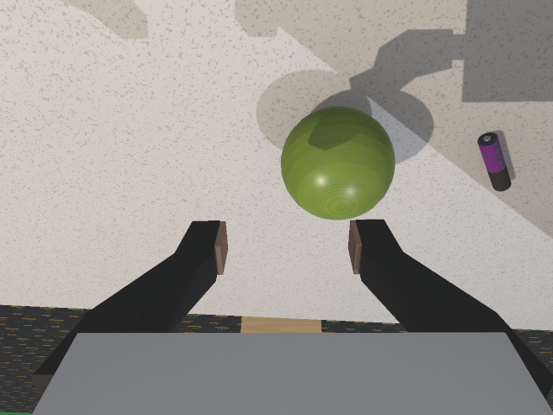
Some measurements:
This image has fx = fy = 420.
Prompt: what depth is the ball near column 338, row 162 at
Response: 18.8 cm.

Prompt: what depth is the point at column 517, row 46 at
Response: 19.6 cm.

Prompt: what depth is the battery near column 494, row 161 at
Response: 23.9 cm.

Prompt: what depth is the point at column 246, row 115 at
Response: 23.0 cm.

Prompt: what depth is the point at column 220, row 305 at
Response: 41.1 cm.

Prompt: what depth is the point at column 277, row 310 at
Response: 41.8 cm.

